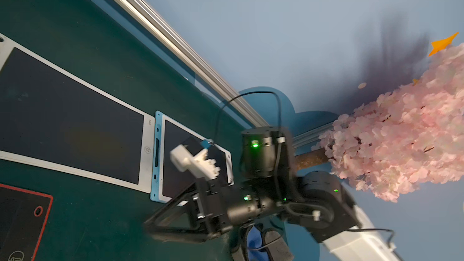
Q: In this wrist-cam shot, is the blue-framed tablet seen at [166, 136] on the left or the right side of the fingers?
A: Left
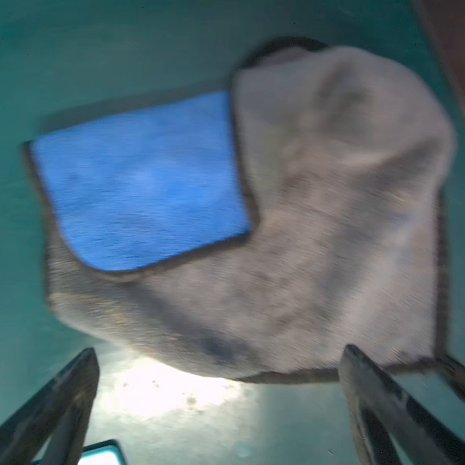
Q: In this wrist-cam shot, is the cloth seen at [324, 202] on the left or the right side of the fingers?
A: Right
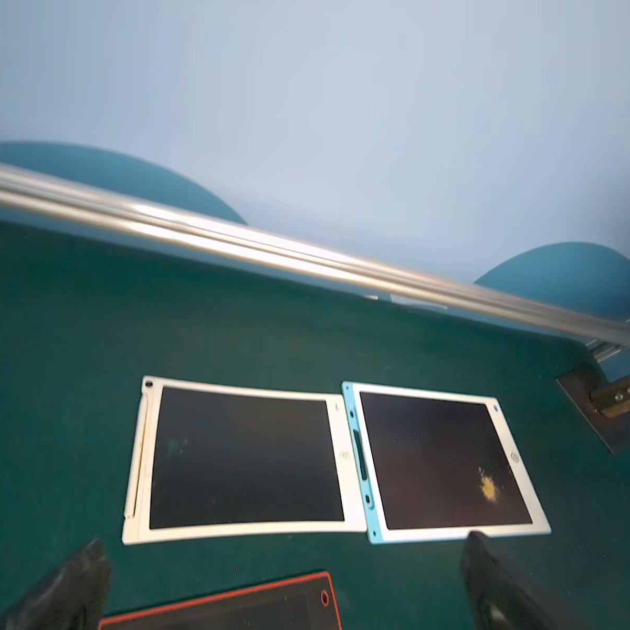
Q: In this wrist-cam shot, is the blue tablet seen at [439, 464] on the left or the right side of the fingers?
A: Right
